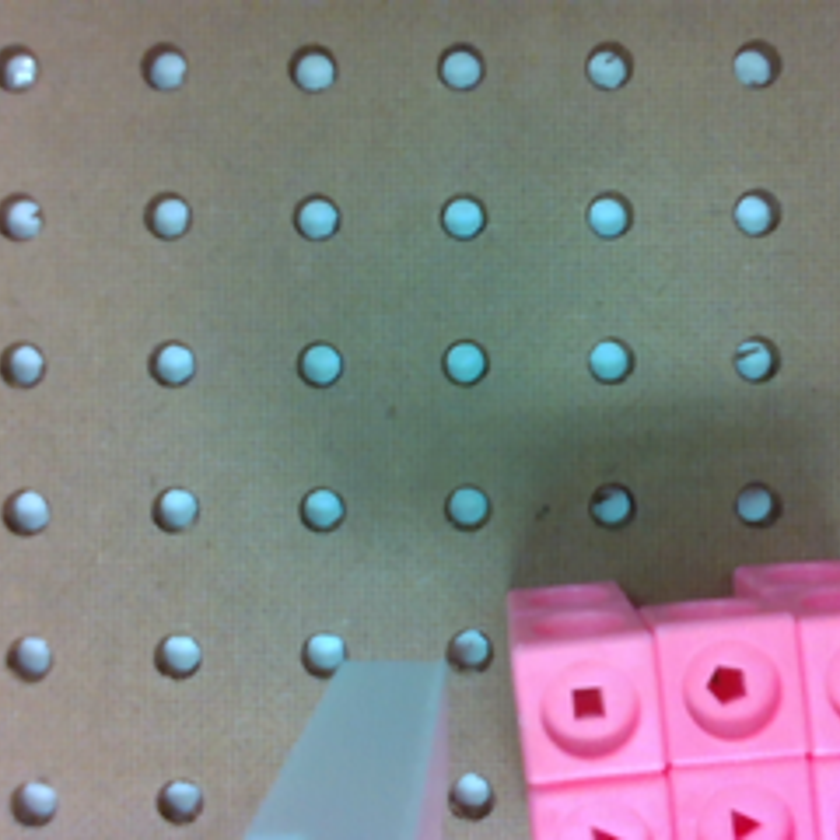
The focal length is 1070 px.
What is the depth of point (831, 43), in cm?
18.5
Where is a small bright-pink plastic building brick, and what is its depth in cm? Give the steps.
Position in the image: (582, 663)
Edge pixels: (514, 690), (654, 674)
Size in pixels = sqrt((654 - 514)**2 + (690 - 674)**2) = 141 px
True size ~ 1.9 cm
Depth = focal length * true size / size in pixels = 1070 * 1.9 / 141 = 14.4 cm
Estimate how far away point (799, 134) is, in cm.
18.5
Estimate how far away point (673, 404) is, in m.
0.19
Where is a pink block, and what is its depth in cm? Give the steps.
Position in the image: (729, 656)
Edge pixels: (717, 599), (732, 756)
Size in pixels = sqrt((732 - 717)**2 + (756 - 599)**2) = 158 px
True size ~ 2.3 cm
Depth = focal length * true size / size in pixels = 1070 * 2.3 / 158 = 15.6 cm
